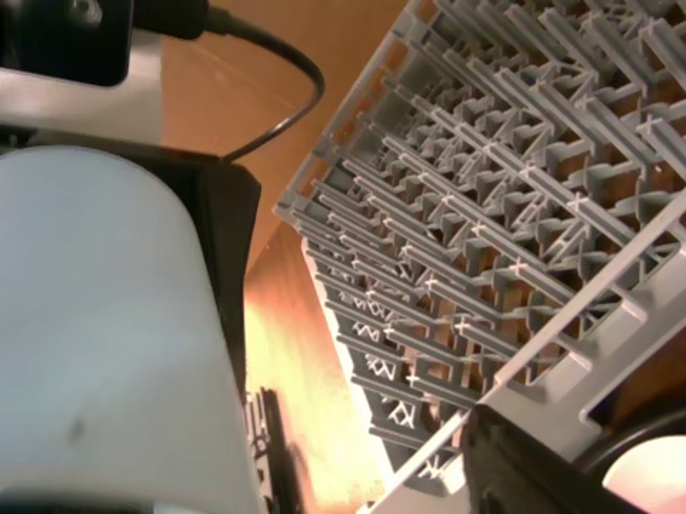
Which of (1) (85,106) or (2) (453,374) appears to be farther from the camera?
(2) (453,374)

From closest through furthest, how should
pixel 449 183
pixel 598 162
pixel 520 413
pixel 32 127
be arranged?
pixel 32 127 < pixel 520 413 < pixel 598 162 < pixel 449 183

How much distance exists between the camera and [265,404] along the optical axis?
68.2cm

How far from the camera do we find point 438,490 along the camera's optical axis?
1.031 feet

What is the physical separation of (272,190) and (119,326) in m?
0.841

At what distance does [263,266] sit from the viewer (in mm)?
929

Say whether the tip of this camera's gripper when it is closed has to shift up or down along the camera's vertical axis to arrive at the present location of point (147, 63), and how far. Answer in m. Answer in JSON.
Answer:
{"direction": "up", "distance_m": 0.095}

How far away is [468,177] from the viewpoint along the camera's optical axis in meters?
0.502

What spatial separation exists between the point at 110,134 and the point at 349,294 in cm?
43.8

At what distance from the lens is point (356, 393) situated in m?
0.463

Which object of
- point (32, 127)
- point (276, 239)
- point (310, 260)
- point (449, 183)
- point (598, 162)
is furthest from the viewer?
point (276, 239)

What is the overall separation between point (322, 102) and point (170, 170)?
0.726 meters

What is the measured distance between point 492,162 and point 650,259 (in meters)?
0.237

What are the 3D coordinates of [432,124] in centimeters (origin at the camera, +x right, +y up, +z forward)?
(11.3, 16.9, 60.2)

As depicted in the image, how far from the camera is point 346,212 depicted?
63.3cm

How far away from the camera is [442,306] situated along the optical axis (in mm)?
468

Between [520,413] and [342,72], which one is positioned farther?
[342,72]

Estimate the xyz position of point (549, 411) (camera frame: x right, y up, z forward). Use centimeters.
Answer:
(12.4, -9.3, 28.8)

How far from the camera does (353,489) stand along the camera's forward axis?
1.532 ft

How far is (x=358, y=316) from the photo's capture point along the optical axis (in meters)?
0.516

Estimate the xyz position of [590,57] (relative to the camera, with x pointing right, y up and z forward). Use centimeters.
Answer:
(21.4, 17.3, 41.5)

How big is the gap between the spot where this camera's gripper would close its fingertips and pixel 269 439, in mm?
588

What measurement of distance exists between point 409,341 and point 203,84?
572mm

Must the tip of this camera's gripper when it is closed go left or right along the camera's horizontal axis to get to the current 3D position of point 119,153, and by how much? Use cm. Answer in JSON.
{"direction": "left", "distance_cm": 6.3}

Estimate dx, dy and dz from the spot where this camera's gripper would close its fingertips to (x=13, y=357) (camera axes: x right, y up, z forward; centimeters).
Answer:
(-4.0, 2.0, -3.2)

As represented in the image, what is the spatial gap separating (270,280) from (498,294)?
53.2cm

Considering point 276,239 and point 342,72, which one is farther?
point 276,239
